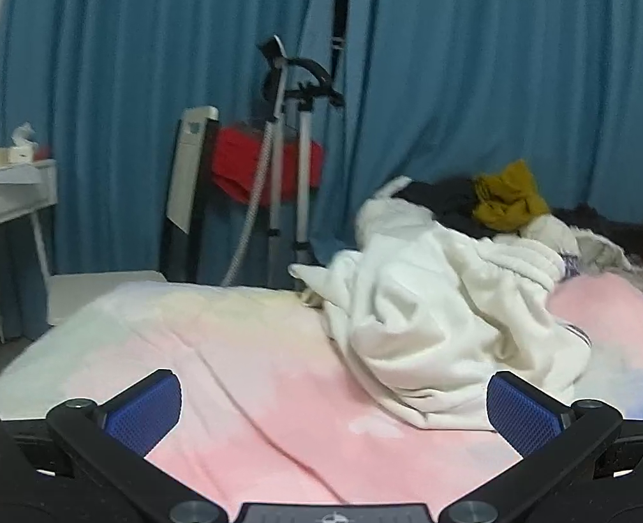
Prompt: Where along the depth axis is point <118, 27>, counting from the camera?
[1] 0.4 m
[2] 1.6 m
[3] 0.2 m
[4] 0.8 m
Response: [2] 1.6 m

Prompt: Report the depth value at point <192, 69>.
[1] 0.7 m
[2] 1.6 m
Response: [2] 1.6 m

Prompt: how far away is point <612, 131> from the camera in this shot
[1] 1.6 m
[2] 2.6 m
[3] 4.3 m
Response: [1] 1.6 m

Prompt: What distance separates point <379, 106> from the camera?
[1] 1.6 m
[2] 1.1 m
[3] 0.7 m
[4] 0.5 m
Response: [1] 1.6 m

Prompt: Please compute the straight-line distance between point <612, 131> and point <53, 159>.
[1] 8.9 m
[2] 4.5 m
[3] 2.2 m
[4] 17.8 m
Response: [3] 2.2 m

Prompt: More than 2 m between the camera and point <416, 141>?
[1] Yes
[2] No
Response: [2] No

